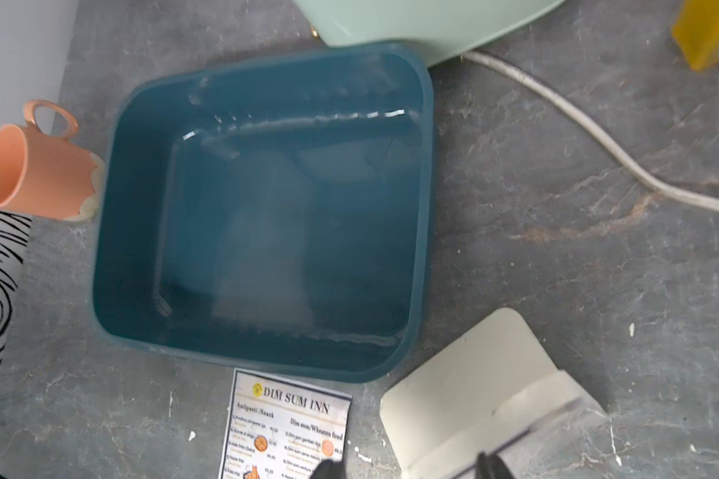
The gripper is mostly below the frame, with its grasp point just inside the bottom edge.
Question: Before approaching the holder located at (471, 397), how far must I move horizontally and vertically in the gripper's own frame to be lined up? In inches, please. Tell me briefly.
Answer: The gripper should go 1.9 in right and 5.7 in down.

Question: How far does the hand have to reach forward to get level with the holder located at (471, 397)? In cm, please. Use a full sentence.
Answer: Along the gripper's pointing direction, the holder located at (471, 397) lies ahead of the fingertips by 16.8 cm.

